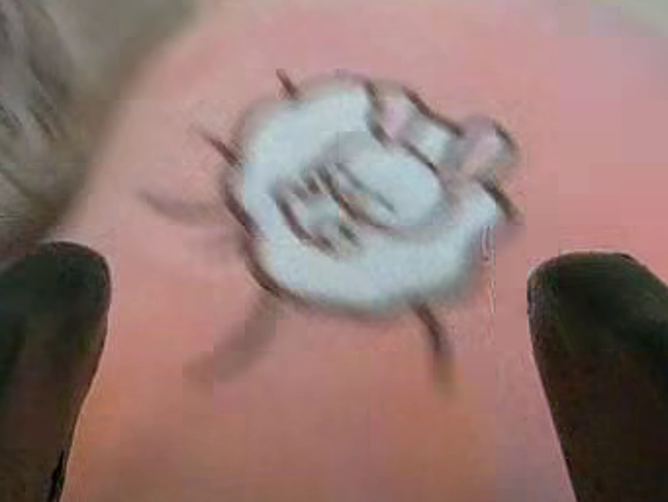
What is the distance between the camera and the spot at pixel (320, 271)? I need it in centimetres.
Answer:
18.9 centimetres
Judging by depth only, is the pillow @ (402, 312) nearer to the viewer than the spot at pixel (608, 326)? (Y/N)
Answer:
N
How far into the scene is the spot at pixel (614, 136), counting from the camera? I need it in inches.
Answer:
9.2 inches
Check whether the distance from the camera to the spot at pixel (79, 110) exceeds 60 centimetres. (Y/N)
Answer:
N
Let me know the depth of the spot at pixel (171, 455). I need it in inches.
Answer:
6.7 inches
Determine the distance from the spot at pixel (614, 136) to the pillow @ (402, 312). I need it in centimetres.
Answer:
9.5 centimetres
